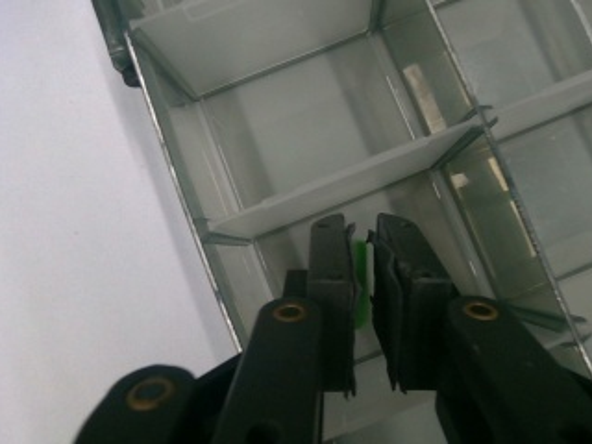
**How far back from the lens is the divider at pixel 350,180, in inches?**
3.6 inches, roughly.

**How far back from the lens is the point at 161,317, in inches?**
5.0 inches, roughly.

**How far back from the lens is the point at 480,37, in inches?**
4.9 inches, roughly.

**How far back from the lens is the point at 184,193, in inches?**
3.4 inches, roughly.

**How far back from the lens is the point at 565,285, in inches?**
4.5 inches, roughly.

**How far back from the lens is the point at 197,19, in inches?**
3.7 inches, roughly.

